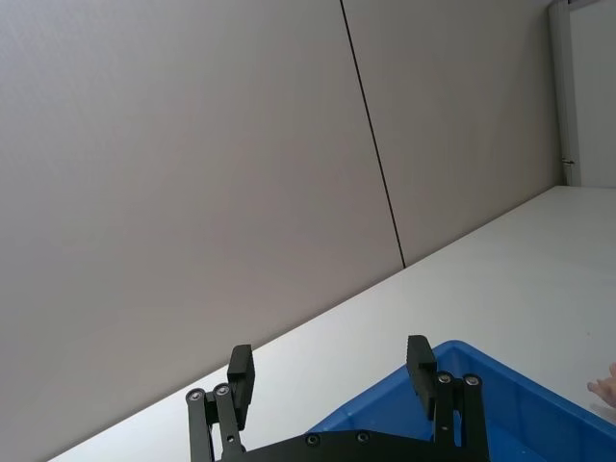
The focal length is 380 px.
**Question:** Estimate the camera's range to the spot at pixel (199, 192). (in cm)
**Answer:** Around 48.2 centimeters.

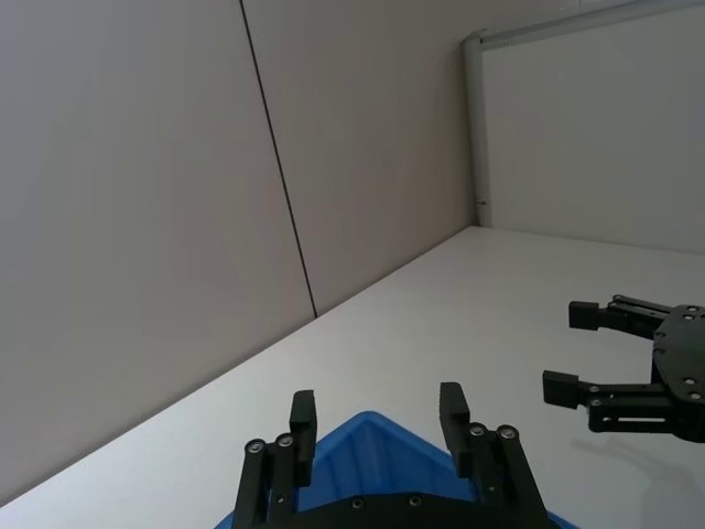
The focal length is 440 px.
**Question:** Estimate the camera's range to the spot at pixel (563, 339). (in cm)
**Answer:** Around 50.7 centimeters.

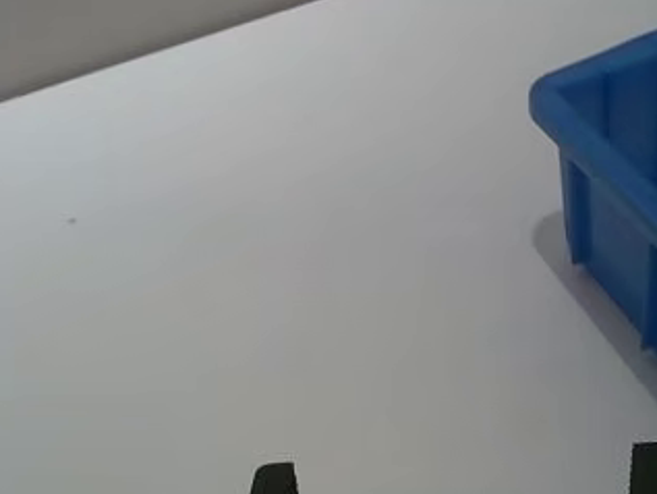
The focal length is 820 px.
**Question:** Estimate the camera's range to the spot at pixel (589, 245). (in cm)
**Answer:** Around 28.1 centimeters.

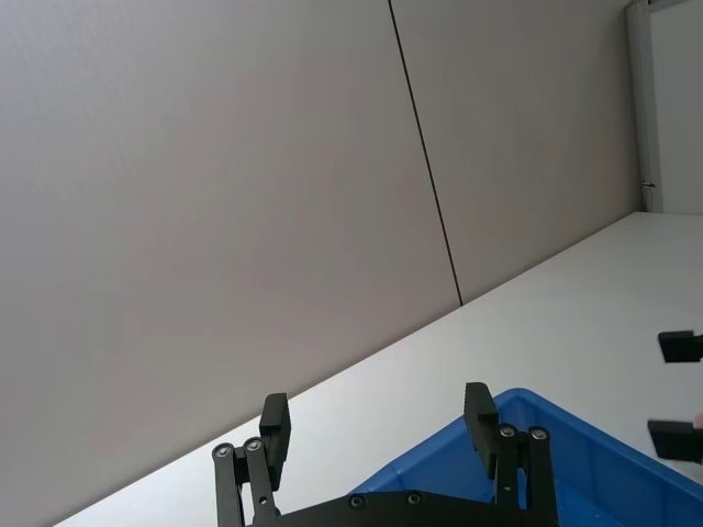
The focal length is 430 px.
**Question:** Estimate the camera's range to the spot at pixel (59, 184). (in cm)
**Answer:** Around 40.6 centimeters.

